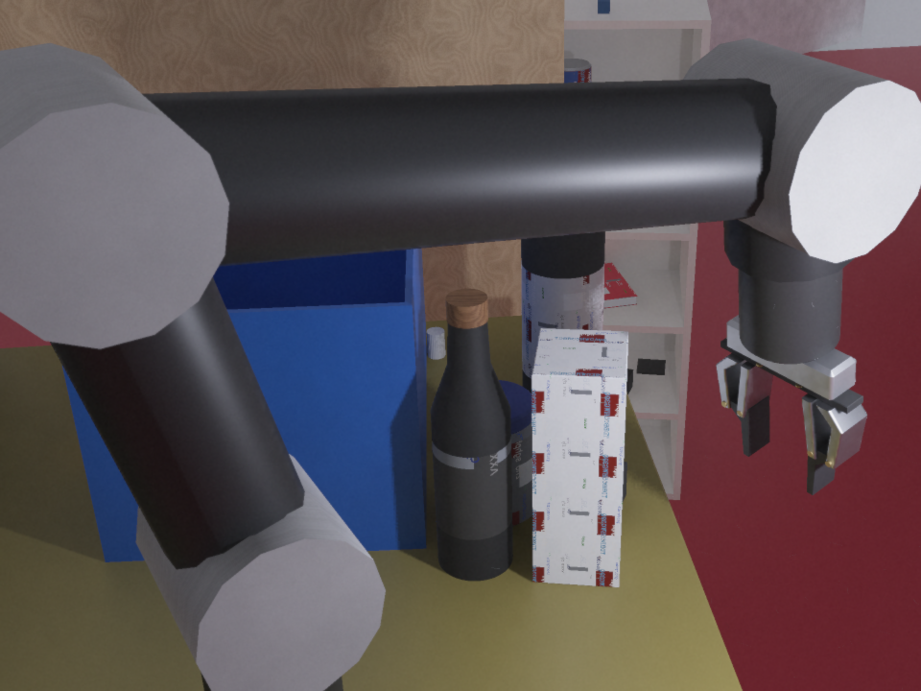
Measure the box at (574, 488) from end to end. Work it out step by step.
Physical span ~ 19.7 cm
Opposite edges: (571, 583), (581, 330)
Span in pixels = sqrt((581 - 571)**2 + (583 - 330)**2) = 253 px
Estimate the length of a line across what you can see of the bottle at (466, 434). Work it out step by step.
Physical span ~ 5.8 cm
Opposite edges: (432, 435), (511, 434)
Span in pixels = sqrt((511 - 432)**2 + (435 - 434)**2) = 79 px
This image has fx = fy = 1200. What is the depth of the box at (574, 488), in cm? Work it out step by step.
Depth = focal length * physical span / span in pixels = 1200 * 19.7 / 253 = 93.4 cm
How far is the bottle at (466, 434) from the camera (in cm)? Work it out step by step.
Depth = focal length * physical span / span in pixels = 1200 * 5.8 / 79 = 88.1 cm
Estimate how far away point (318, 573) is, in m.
0.613
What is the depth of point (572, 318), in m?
1.079
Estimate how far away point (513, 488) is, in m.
0.965
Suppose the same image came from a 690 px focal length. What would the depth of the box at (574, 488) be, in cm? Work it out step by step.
Depth = focal length * physical span / span in pixels = 690 * 19.7 / 253 = 53.7 cm
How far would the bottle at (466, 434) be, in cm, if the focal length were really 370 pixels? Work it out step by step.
Depth = focal length * physical span / span in pixels = 370 * 5.8 / 79 = 27.2 cm
